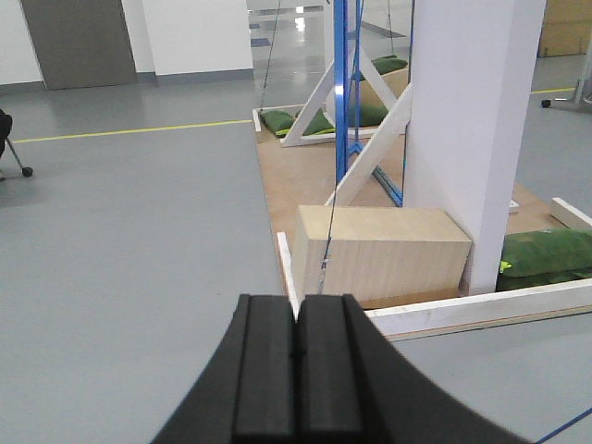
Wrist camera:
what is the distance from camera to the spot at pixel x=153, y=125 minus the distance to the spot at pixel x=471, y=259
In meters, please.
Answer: 2.15 meters.
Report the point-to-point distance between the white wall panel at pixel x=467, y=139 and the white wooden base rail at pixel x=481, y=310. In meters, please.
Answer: 0.51 meters.
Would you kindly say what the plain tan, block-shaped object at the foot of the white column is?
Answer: A tan box or block
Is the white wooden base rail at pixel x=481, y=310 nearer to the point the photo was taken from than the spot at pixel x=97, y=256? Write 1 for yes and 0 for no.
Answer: 1
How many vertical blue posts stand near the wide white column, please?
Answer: Two
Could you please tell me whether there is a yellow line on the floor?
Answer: Yes, there is.
